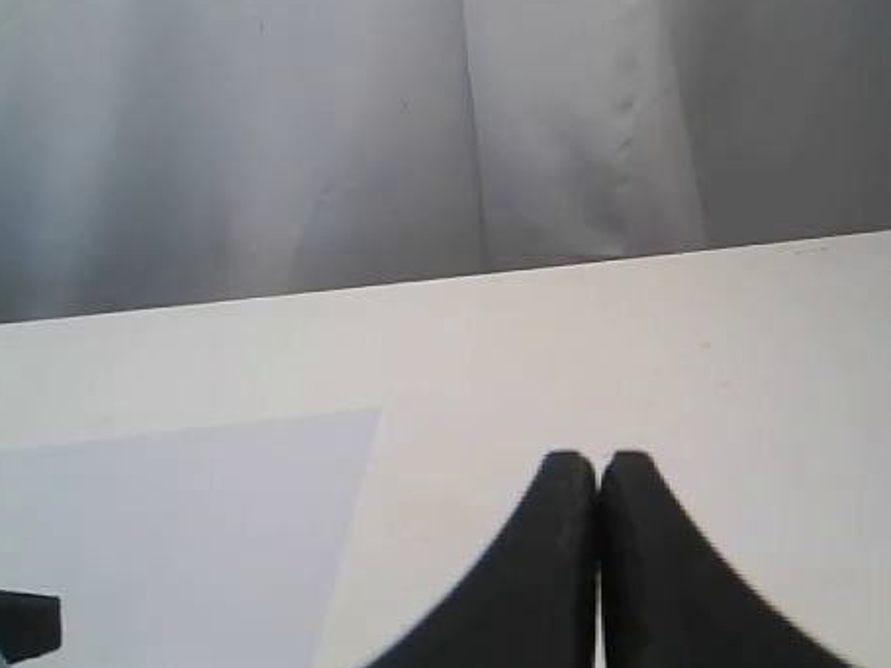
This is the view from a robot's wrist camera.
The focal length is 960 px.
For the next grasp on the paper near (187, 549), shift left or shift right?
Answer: left
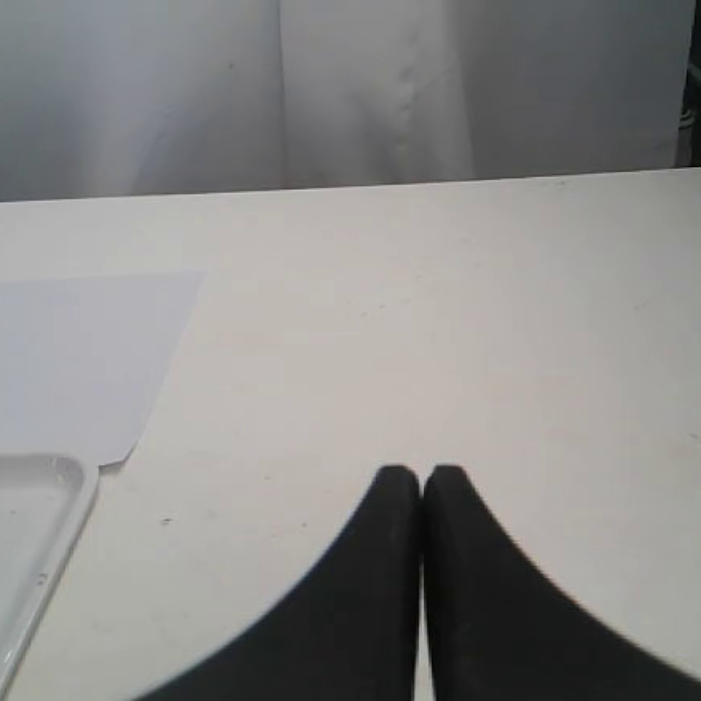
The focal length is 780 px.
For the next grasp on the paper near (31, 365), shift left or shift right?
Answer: left
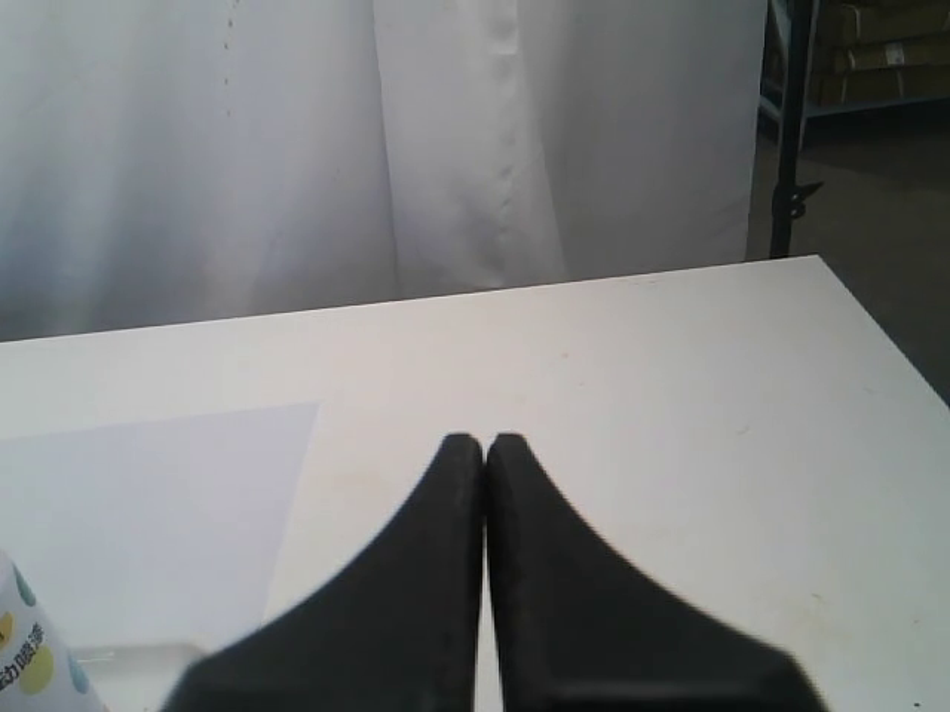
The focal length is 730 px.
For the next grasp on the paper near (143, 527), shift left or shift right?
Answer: left
